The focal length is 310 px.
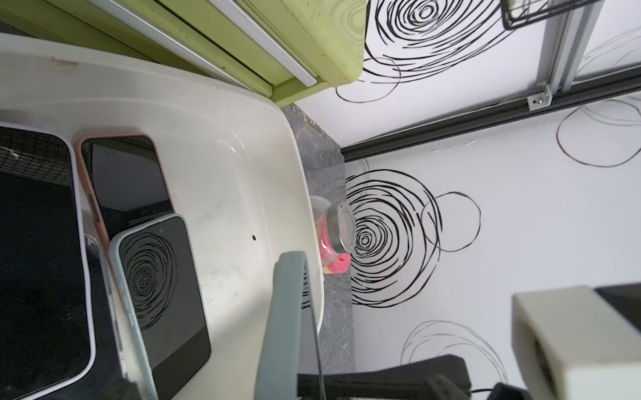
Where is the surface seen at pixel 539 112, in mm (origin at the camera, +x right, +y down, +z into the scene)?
(412, -156, 669)

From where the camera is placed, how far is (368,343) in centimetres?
71.5

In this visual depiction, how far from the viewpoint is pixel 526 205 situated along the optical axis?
2.143ft

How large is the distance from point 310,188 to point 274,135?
0.220m

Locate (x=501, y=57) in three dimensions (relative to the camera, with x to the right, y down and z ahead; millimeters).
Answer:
(297, -222, 581)

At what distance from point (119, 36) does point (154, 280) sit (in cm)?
19.2

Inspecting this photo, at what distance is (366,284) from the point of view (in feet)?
2.456

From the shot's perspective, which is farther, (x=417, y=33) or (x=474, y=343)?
(x=474, y=343)

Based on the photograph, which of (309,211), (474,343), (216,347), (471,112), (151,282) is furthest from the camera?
(471,112)

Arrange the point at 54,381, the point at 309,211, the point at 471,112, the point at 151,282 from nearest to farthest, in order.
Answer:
the point at 54,381, the point at 151,282, the point at 309,211, the point at 471,112

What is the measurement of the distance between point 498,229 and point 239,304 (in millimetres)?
543

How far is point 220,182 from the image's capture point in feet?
1.161

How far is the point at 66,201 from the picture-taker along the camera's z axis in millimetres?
184

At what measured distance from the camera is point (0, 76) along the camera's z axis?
0.140 meters

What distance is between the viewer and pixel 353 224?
0.461 meters

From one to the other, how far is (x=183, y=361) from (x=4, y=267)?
0.155 metres

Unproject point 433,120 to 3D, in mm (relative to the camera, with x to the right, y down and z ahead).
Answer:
(244, -163, 738)

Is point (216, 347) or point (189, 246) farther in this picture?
point (216, 347)

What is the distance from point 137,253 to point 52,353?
8.0 cm

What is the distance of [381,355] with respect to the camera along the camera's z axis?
27.50 inches

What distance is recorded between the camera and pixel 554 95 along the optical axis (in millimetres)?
651

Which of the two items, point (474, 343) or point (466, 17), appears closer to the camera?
point (466, 17)

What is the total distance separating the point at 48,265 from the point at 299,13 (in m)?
0.232
